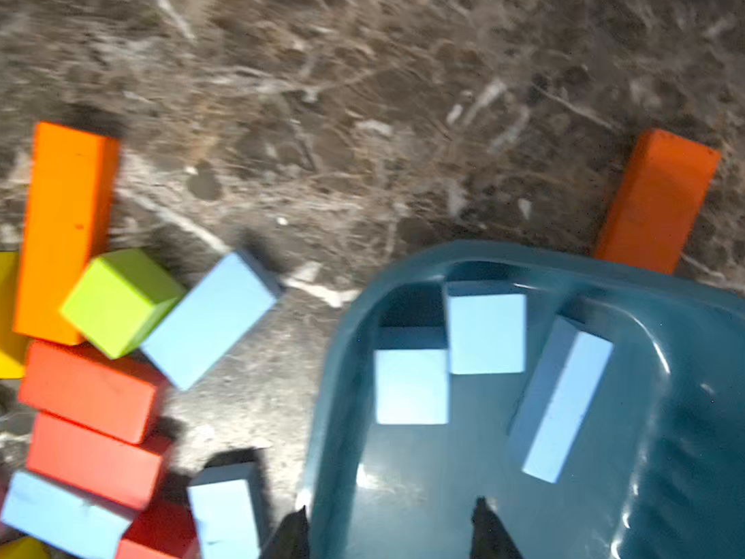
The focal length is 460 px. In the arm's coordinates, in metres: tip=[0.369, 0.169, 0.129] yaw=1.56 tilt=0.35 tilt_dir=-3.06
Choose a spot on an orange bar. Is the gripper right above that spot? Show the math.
Orange bar: at (73, 173)
Where the gripper would land: (393, 378)
Offset right in the picture ≈ -0.140 m
Offset up in the picture ≈ 0.075 m
Picture right, in the arm's axes = (cos(yaw), sin(yaw)) = (cos(1.56), sin(1.56)) = (0.011, 1.000)
Picture up, in the arm's axes = (-sin(yaw), cos(yaw)) = (-1.000, 0.011)
Move = offset right · picture right + offset up · picture up = -0.140 · (0.011, 1.000) + 0.075 · (-1.000, 0.011) = (-0.077, -0.139) m
Goal = tip + move = (0.369, 0.169) + (-0.077, -0.139) = (0.292, 0.030) m
Distance to move = √((-0.077)² + (-0.139)²) = 0.159 m
Lined up (within 0.02 m)? 0.159 ≥ 0.02, so no
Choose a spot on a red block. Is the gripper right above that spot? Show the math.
Red block: at (159, 542)
Where the gripper would land: (393, 378)
Offset right in the picture ≈ -0.107 m
Offset up in the picture ≈ -0.079 m
Picture right, in the arm's axes = (cos(yaw), sin(yaw)) = (cos(1.56), sin(1.56)) = (0.011, 1.000)
Picture up, in the arm's axes = (-sin(yaw), cos(yaw)) = (-1.000, 0.011)
Move = offset right · picture right + offset up · picture up = -0.107 · (0.011, 1.000) + (-0.079) · (-1.000, 0.011) = (0.078, -0.108) m
Goal = tip + move = (0.369, 0.169) + (0.078, -0.108) = (0.447, 0.061) m
Distance to move = √(0.078² + (-0.108)²) = 0.133 m
Lined up (within 0.02 m)? 0.133 ≥ 0.02, so no
